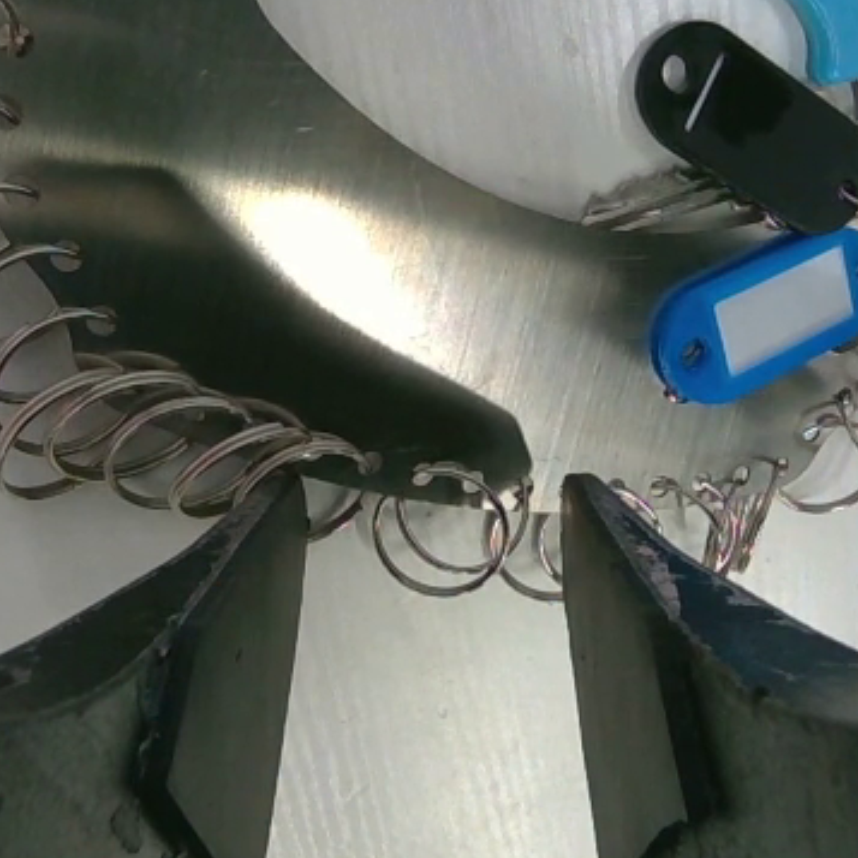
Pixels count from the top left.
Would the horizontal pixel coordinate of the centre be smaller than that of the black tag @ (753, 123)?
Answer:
Yes
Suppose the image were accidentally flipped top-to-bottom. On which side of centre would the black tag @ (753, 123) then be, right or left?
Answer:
Right
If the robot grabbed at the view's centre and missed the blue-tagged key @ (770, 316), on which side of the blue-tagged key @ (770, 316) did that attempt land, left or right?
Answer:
Left
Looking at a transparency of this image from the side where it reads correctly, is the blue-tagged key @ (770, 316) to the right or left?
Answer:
Right
